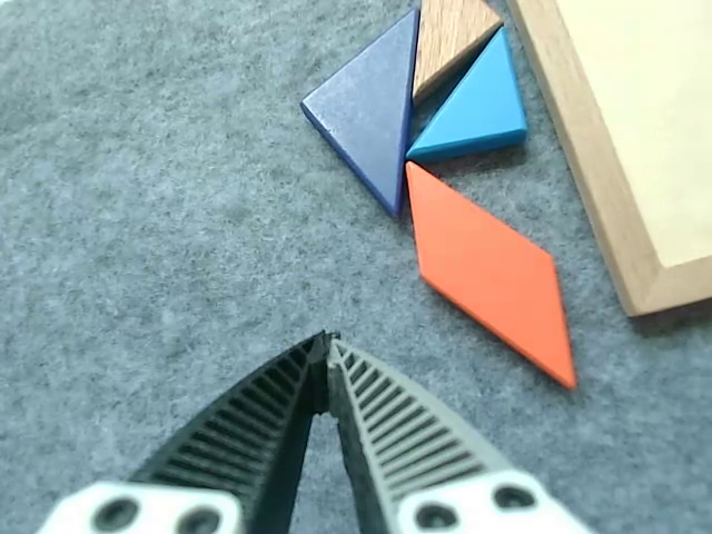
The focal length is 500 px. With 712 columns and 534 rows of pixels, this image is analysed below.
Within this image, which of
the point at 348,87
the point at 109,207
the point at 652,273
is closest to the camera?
the point at 652,273

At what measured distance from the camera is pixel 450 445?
88 millimetres

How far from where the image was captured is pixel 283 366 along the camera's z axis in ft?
0.38

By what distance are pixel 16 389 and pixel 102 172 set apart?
8.0cm

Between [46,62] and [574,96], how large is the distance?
189mm

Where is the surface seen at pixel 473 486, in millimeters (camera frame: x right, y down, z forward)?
(18, 34, 77)

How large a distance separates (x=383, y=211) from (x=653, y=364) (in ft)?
0.28

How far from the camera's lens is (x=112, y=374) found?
0.538ft

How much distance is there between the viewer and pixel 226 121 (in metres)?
0.17

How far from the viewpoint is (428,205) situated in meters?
0.14

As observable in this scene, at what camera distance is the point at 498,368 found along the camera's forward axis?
13.9 centimetres

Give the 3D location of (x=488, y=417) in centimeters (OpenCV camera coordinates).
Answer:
(3.6, 4.1, 13.8)

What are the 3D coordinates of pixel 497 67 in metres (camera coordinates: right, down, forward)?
(0.041, -0.057, 0.144)

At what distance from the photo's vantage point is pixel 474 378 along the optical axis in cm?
14.0

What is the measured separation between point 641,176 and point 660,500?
0.08m

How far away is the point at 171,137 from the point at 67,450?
109 millimetres

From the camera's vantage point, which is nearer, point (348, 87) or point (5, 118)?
point (348, 87)

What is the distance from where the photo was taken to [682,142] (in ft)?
0.45

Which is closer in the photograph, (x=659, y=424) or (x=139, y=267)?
(x=659, y=424)

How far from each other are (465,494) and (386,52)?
0.12 metres

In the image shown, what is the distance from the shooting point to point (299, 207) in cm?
16.0

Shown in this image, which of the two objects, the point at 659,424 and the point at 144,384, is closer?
the point at 659,424

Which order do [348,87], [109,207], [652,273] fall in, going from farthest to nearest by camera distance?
[109,207], [348,87], [652,273]
